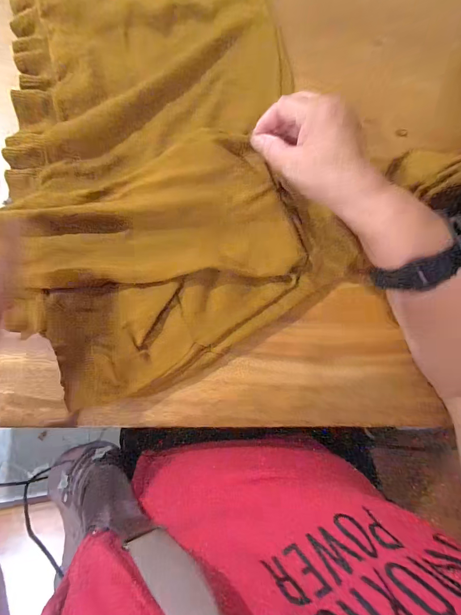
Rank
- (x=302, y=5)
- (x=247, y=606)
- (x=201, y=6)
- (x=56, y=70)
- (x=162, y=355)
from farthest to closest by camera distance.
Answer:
(x=302, y=5), (x=201, y=6), (x=56, y=70), (x=162, y=355), (x=247, y=606)

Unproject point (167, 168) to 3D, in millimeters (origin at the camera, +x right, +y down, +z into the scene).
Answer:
(-69, -143, 337)

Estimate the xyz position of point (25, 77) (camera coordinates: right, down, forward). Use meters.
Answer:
(-0.236, -0.260, 0.354)

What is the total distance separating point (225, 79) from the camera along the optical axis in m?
0.379

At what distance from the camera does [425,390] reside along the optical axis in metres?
0.302

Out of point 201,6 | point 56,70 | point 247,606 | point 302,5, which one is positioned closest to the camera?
point 247,606

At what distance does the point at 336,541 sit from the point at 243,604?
7.8cm

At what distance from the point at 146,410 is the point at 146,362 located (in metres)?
0.049

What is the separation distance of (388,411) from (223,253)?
220mm

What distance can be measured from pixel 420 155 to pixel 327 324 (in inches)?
7.55

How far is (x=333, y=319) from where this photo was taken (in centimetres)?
34.3

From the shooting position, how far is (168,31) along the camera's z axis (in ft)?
1.276

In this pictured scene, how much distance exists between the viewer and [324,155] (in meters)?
0.270

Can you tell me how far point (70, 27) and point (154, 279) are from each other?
31.2cm

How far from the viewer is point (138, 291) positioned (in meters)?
0.316

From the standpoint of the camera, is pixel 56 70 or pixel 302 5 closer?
pixel 56 70

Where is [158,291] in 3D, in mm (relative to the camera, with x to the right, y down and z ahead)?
(-77, -15, 319)

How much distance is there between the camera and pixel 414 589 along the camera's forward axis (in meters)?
0.187

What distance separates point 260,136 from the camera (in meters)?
0.301

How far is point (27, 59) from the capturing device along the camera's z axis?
0.358m

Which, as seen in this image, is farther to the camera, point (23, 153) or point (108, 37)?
point (108, 37)

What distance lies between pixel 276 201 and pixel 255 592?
327 mm

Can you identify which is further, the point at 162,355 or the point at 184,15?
the point at 184,15
